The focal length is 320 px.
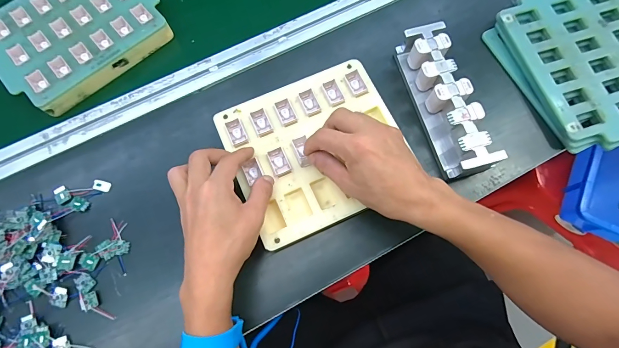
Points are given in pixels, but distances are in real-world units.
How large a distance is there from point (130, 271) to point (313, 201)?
0.22 metres

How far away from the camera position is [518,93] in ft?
1.39

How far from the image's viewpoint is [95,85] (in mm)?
434

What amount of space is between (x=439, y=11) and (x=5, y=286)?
643 millimetres

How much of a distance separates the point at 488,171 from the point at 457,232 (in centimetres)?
14.0

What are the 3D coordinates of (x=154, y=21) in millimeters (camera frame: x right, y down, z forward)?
(-214, -212, 443)

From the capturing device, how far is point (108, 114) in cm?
42.0

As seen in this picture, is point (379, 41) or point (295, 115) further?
point (379, 41)

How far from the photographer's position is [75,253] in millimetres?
363

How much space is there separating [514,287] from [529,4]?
382 millimetres

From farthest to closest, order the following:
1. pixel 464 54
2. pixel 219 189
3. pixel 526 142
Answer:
pixel 464 54
pixel 526 142
pixel 219 189

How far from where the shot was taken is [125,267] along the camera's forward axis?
36.4 centimetres

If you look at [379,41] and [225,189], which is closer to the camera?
[225,189]

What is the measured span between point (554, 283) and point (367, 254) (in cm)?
17.2

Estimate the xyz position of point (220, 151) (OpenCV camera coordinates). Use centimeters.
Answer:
(-9.6, -2.4, 34.5)

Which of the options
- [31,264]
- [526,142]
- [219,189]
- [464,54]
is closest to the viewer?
[219,189]

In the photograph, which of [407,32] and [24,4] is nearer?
[407,32]

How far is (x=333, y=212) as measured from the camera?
35.5 centimetres

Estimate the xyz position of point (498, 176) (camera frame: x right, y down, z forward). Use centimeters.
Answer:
(23.0, 0.4, 39.0)

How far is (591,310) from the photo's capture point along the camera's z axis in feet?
0.87

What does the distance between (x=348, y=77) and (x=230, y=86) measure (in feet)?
0.51

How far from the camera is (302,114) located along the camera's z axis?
39.1cm

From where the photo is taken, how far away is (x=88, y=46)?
1.412 ft
